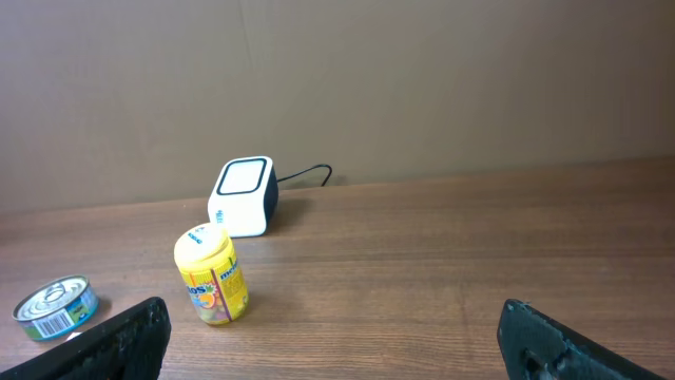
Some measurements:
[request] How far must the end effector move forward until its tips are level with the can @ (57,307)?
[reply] 214 mm
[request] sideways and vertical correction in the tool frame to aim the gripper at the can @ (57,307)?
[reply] left: 309 mm, down: 205 mm
